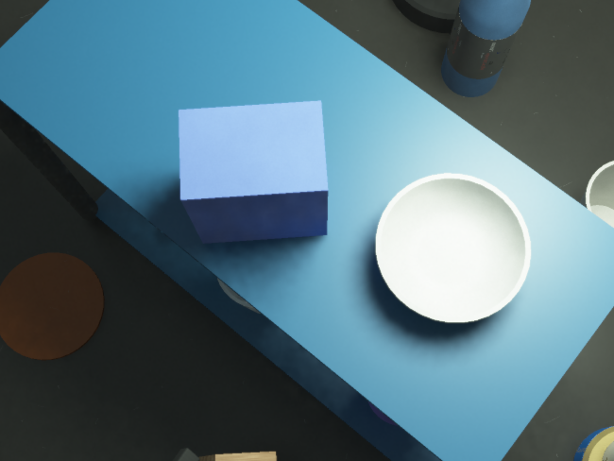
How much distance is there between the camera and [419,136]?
1.715 feet

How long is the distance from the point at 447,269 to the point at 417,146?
0.275ft

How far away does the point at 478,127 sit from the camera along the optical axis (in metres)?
0.832

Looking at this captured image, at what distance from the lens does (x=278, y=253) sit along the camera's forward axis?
50.2 centimetres

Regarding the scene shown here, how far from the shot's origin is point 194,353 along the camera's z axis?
0.769 meters

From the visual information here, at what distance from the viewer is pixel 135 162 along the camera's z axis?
521 millimetres

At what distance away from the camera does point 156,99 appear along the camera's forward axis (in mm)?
534

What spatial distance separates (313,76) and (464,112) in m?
0.340

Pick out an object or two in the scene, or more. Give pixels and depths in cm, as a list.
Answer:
- bowl (452, 247): 49.6 cm

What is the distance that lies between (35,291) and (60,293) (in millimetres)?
25

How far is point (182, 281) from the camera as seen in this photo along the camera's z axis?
0.784m

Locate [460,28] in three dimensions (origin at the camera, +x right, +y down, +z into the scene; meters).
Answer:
(0.141, -0.186, 0.747)

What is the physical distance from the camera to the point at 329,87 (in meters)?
0.534

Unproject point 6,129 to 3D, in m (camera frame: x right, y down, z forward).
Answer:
(-0.221, -0.074, 0.600)
